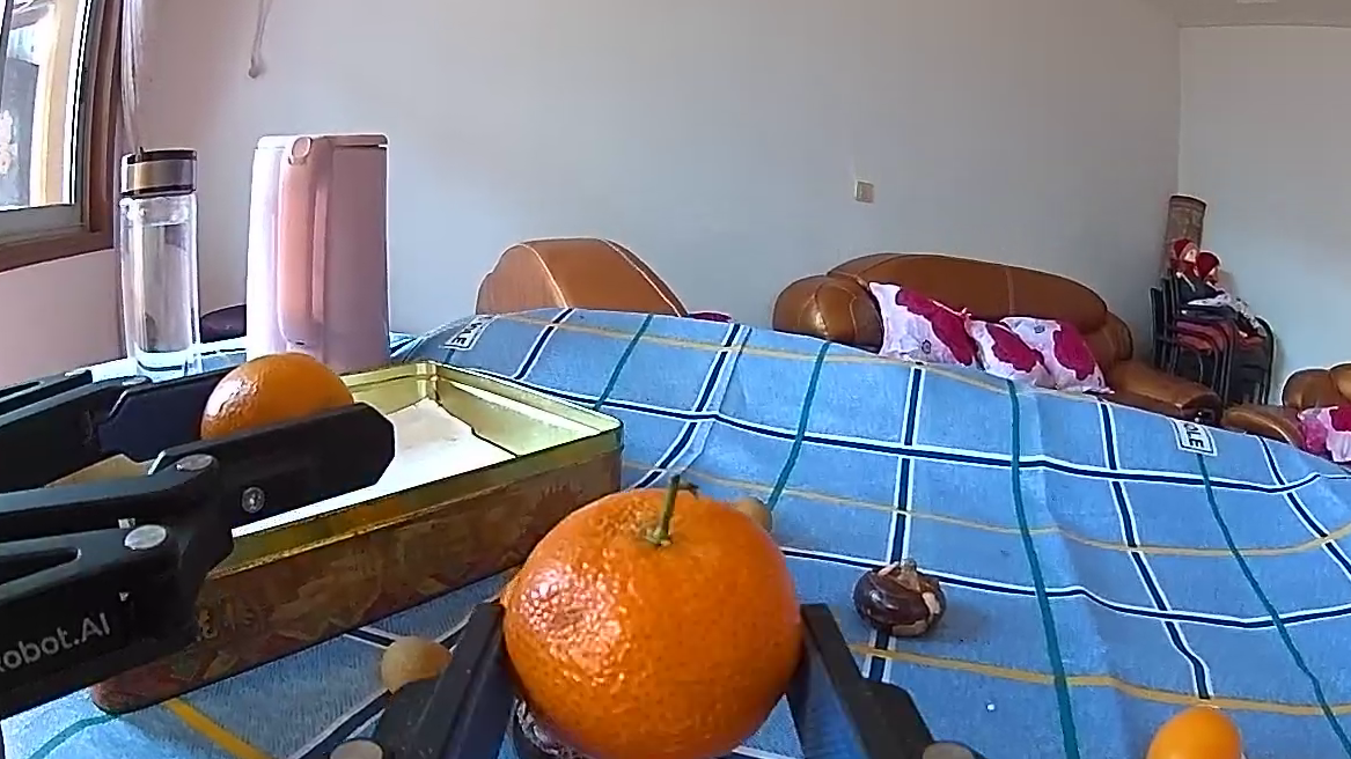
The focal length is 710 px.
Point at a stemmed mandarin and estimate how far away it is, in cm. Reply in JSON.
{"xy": [653, 646], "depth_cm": 9.1}
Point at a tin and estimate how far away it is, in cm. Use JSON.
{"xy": [453, 520], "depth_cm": 28.9}
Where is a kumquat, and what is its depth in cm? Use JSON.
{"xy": [1192, 758], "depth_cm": 15.9}
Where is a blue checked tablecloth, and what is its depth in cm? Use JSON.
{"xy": [1042, 476], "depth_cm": 42.6}
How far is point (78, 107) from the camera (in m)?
1.509
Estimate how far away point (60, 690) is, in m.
0.070
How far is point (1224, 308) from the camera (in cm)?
283.5
